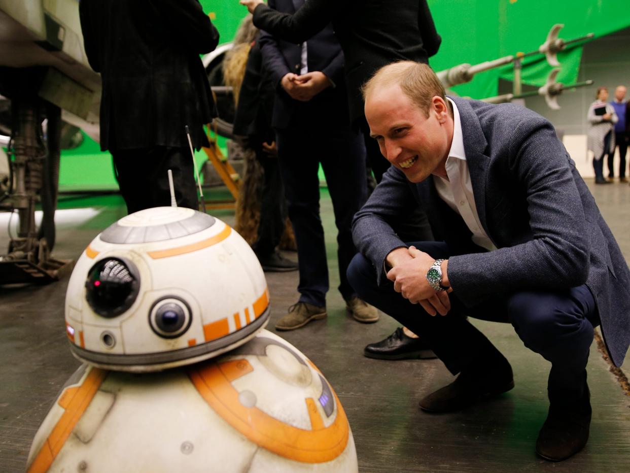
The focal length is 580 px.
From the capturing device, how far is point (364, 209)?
171cm

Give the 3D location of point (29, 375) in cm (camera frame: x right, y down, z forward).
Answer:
(-99, 48, 202)

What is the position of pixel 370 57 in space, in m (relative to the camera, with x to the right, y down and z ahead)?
(0.19, -0.62, 2.04)

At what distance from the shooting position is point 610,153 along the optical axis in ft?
27.2

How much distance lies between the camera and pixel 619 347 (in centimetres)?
139

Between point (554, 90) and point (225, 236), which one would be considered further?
point (554, 90)

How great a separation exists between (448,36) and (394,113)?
625 cm

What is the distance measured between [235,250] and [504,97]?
6047 millimetres

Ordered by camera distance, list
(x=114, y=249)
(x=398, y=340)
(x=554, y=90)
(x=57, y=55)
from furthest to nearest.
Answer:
(x=554, y=90), (x=57, y=55), (x=398, y=340), (x=114, y=249)

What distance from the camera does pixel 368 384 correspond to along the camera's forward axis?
186 cm

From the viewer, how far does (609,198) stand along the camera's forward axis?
6281 millimetres

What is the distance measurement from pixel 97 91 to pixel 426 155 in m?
2.96

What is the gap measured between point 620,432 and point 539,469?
0.99ft

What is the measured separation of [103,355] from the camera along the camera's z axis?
3.30 ft

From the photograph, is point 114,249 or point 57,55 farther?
point 57,55

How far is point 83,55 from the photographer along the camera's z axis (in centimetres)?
319

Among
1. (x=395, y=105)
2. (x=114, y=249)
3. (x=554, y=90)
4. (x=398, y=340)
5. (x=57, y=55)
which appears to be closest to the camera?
(x=114, y=249)

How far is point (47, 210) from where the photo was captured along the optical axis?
140 inches

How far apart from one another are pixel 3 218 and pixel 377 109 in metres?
5.81

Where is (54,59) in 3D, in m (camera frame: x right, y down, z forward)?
(-1.36, -0.92, 3.05)

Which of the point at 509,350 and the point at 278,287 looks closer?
the point at 509,350

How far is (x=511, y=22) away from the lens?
720 centimetres

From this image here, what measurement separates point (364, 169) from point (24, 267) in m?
2.06
